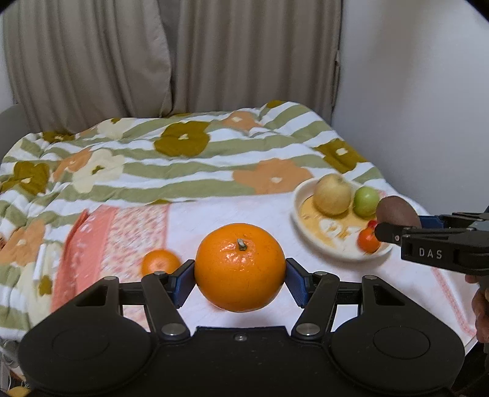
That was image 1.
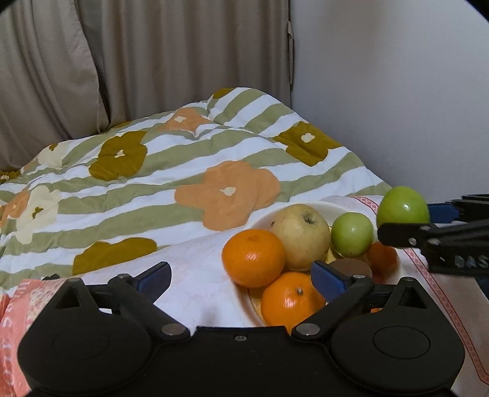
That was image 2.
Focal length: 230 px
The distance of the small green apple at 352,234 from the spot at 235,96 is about 87.2 centimetres.
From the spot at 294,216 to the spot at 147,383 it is 20.4 centimetres.
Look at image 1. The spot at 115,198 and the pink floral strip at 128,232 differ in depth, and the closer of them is the pink floral strip at 128,232.
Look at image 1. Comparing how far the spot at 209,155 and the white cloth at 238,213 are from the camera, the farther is the spot at 209,155.
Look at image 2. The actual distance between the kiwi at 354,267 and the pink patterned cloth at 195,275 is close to 17.3 centimetres.
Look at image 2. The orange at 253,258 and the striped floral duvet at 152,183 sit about 55.7 centimetres from each other.
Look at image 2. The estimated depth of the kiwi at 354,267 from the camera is 18.5 centimetres.
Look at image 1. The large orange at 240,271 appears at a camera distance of 12.1 centimetres.
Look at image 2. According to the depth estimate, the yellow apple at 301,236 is 21.6 centimetres from the camera.
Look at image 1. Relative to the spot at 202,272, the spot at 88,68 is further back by 74.6 centimetres.
